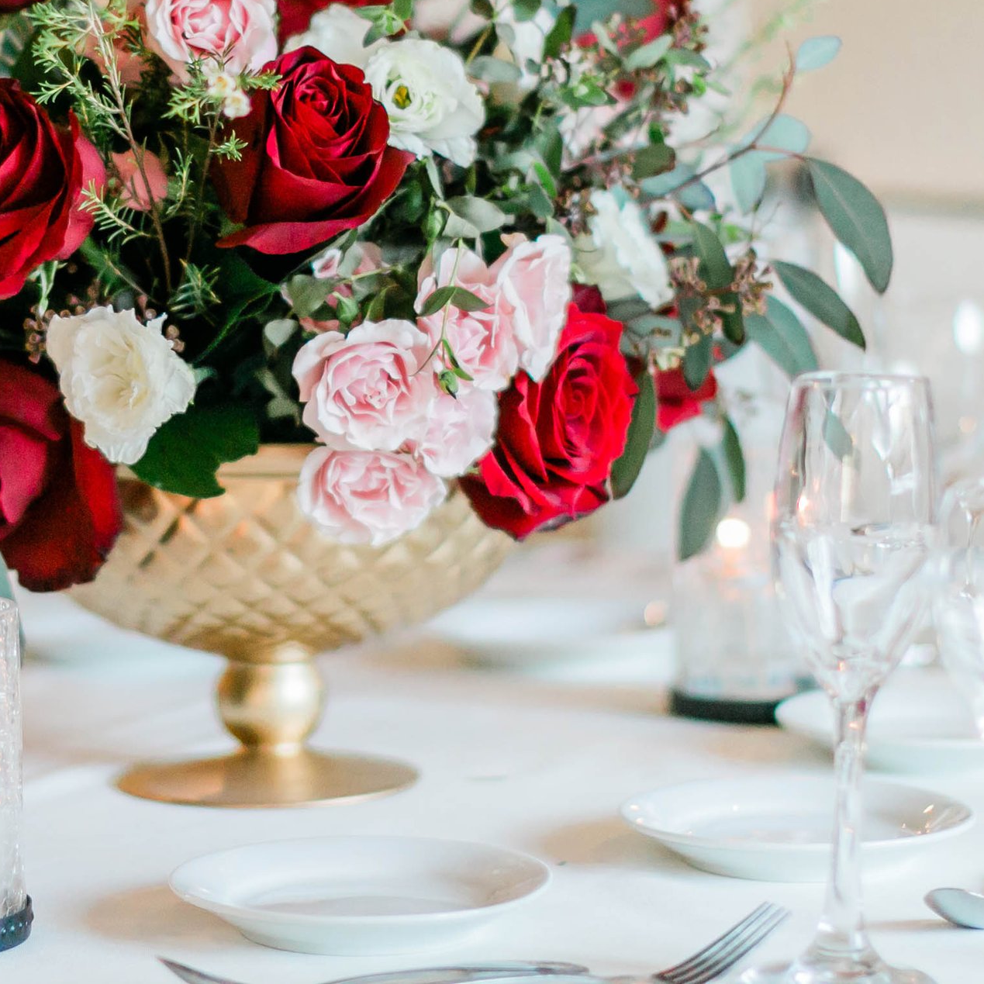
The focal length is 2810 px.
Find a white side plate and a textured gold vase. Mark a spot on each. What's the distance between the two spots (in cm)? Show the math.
White side plate: pixel (360, 892), depth ≈ 108.4 cm
Textured gold vase: pixel (273, 620), depth ≈ 127.3 cm
Difference in the image plane ≈ 9.1 cm
Depth difference = 127.3 - 108.4 = 18.9 cm
Total distance = sqrt(difference in the image plane^2 + depth difference^2) = sqrt(9.1^2 + 18.9^2) = 21.0 cm
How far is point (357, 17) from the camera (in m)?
1.213
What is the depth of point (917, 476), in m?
1.017
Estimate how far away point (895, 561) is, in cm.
101.3
